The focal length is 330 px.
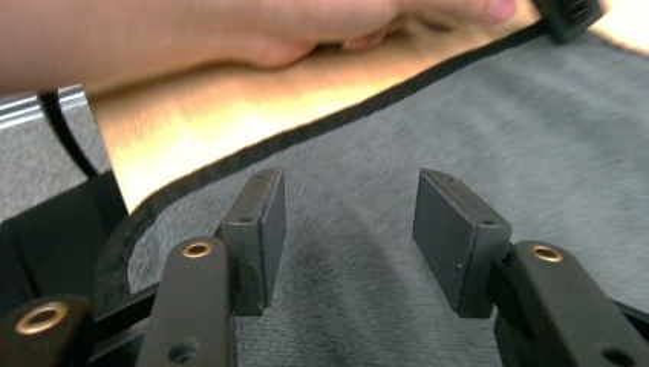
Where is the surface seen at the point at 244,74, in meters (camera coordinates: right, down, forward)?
(-0.044, -0.060, 0.182)

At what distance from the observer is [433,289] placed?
0.415 ft

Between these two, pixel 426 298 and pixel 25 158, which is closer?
pixel 426 298

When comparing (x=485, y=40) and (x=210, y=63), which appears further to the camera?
(x=485, y=40)

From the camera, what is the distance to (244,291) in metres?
0.074

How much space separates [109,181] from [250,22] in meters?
0.160

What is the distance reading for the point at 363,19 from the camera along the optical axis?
5.95 inches

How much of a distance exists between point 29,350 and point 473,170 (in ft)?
0.520

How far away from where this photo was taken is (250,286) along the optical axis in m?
0.074

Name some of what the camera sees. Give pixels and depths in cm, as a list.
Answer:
- cloth (496, 121): 17.3 cm

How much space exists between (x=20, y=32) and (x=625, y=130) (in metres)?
0.267

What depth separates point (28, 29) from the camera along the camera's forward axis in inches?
4.31

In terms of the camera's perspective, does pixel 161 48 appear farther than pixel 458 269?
Yes

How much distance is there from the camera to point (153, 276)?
10.2cm

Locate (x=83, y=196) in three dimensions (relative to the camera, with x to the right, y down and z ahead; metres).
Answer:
(-0.159, 0.009, 0.219)

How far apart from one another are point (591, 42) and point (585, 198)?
129mm

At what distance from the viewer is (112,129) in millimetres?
158

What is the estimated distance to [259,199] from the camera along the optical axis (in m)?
0.080
